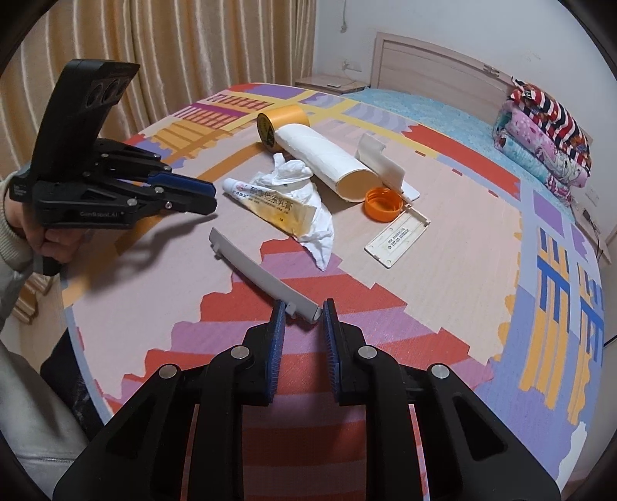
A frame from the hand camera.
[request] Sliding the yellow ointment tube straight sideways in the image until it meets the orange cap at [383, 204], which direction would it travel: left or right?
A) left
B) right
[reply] B
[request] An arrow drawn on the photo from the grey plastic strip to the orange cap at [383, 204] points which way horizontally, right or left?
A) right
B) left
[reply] A
